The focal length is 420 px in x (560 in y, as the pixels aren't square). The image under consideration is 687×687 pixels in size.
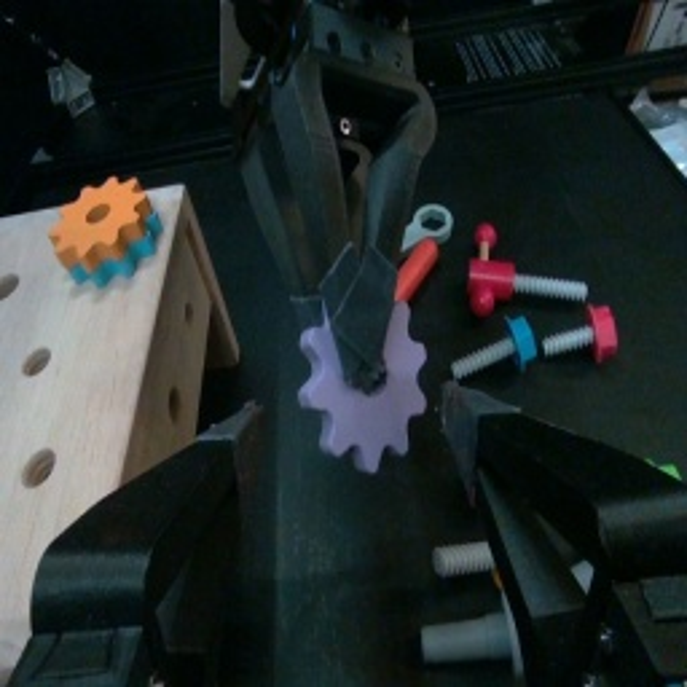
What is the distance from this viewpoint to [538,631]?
3.94 inches

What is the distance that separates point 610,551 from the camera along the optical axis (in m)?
0.072

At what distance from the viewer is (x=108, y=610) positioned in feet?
0.227

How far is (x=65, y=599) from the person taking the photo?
69 millimetres

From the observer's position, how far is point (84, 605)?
69mm

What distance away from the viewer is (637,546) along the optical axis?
72mm
